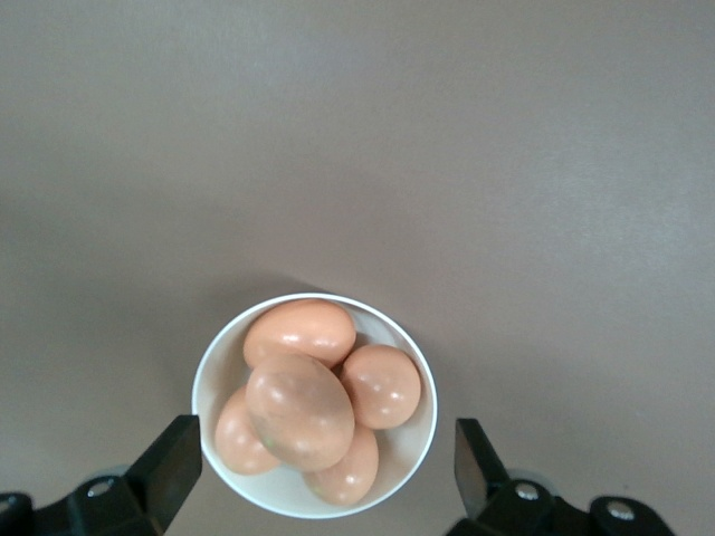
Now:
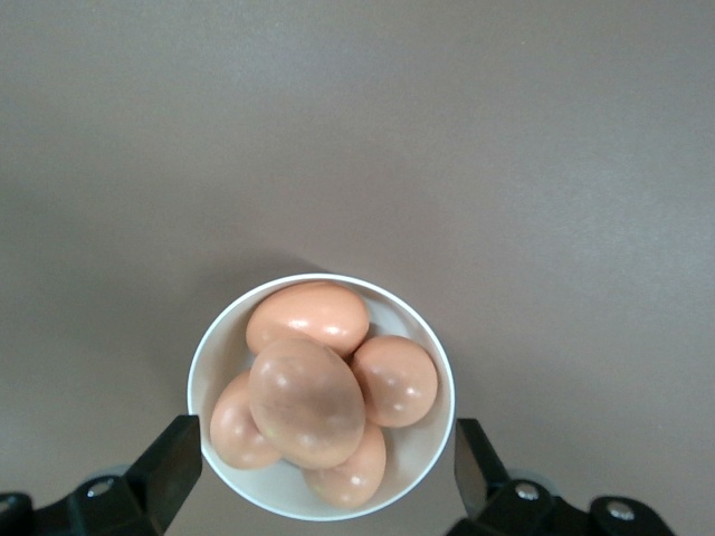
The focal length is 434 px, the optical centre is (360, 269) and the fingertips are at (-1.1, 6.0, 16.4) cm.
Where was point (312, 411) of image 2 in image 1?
[304, 420]
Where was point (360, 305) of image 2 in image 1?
[346, 319]
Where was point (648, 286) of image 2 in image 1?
[616, 283]
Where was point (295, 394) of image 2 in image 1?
[287, 406]
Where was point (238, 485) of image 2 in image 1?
[241, 487]
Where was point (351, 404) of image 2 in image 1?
[340, 411]
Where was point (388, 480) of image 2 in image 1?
[381, 477]
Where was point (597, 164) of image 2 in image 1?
[560, 173]
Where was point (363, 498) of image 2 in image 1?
[359, 495]
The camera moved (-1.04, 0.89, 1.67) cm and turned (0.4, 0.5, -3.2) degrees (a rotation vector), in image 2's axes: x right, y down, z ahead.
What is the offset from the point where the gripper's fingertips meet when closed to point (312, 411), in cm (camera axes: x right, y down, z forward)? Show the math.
Same point in image 1: (304, 420)
Lens distortion: small
With the camera's turn undone = (304, 420) rotated by (-0.4, -0.5, 3.2) degrees = (292, 420)
Disparity in x = 292 − 312 = -20 px
Pixels from centre = 292 − 360 = -68 px
Depth = (focal length × move right − pixels from centre × move ahead) ÷ disparity = (434 × (-1.04) − (-68) × 1.67) ÷ (-20) = (-451.36 − (-113.56)) ÷ (-20) = -337.8 ÷ (-20) = 16.9 cm
Right of the camera = (x − centre x) × depth ÷ focal length = (312 − 360) × 16.9 ÷ 434 = -1.9 cm
Down from the camera = (y − centre y) × depth ÷ focal length = (411 − 269) × 16.9 ÷ 434 = 5.5 cm
Offset = (right, down, depth) − fingertips = (-1.9, 5.5, 16.9) − (-1.1, 6.0, 16.4) = (-0.8, -0.5, 0.5) cm
Would closing now pinch that exact spot? maybe
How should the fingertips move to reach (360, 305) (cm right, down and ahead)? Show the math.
Same point in image 1: (346, 319)
Lens distortion: small
With the camera's turn undone = (346, 319) rotated by (-0.4, -0.5, 3.2) degrees = (339, 321)
Disparity in x = 339 − 360 = -21 px
Pixels from centre = 339 − 360 = -21 px
Depth = (focal length × move right − pixels from centre × move ahead) ÷ disparity = (434 × (-1.04) − (-21) × 1.67) ÷ (-21) = (-451.36 − (-35.07)) ÷ (-21) = -416.29 ÷ (-21) = 19.8 cm
Right of the camera = (x − centre x) × depth ÷ focal length = (360 − 360) × 19.8 ÷ 434 = 0.0 cm
Down from the camera = (y − centre y) × depth ÷ focal length = (305 − 269) × 19.8 ÷ 434 = 1.6 cm
Offset = (right, down, depth) − fingertips = (0.0, 1.6, 19.8) − (-1.1, 6.0, 16.4) = (1.1, -4.4, 3.4) cm
Would closing now pinch that exact spot? no
